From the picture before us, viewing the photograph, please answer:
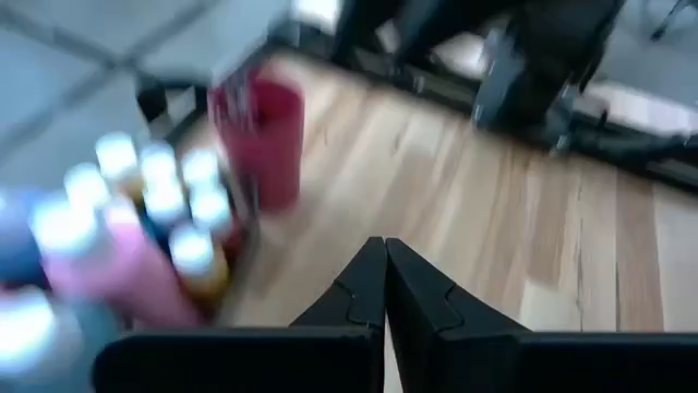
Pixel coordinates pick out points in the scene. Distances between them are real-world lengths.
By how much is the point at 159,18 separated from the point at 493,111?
2214 mm

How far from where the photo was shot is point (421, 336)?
0.067m

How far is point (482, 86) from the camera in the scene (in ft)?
1.541

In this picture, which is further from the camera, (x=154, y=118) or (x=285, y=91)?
(x=154, y=118)

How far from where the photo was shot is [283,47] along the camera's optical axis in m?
0.525

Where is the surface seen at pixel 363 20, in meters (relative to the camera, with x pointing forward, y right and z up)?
(0.166, 0.006, 0.085)

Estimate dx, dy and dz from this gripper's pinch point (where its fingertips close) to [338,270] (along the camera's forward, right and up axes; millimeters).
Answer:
(230, -22, -48)

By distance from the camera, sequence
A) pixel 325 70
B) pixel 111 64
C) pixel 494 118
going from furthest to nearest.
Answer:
pixel 111 64
pixel 325 70
pixel 494 118

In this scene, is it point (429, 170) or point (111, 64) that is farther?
point (111, 64)

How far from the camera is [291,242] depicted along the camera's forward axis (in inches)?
13.88

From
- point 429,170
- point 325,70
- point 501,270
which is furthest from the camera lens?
point 325,70

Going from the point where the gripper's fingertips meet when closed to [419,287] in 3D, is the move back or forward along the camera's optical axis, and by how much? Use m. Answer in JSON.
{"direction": "back", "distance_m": 0.036}

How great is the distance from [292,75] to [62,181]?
1.343 metres

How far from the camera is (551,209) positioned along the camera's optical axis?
15.69 inches

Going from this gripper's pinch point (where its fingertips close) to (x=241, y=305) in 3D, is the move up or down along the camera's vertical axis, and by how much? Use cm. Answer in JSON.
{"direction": "down", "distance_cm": 7.5}

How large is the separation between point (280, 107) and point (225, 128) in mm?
67

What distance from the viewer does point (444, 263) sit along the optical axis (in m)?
0.351

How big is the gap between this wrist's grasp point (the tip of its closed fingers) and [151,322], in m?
0.191

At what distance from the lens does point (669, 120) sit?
0.481m

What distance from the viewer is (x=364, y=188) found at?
1.301 feet

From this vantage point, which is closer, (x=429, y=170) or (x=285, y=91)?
(x=285, y=91)

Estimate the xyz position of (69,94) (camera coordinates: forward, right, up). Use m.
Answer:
(1.609, -1.300, 0.486)

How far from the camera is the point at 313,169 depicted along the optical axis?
405mm

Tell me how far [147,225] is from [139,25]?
221.9cm

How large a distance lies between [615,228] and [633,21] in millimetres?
3044

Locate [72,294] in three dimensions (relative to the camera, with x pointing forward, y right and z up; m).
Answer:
(0.173, -0.138, -0.047)

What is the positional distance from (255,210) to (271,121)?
86mm
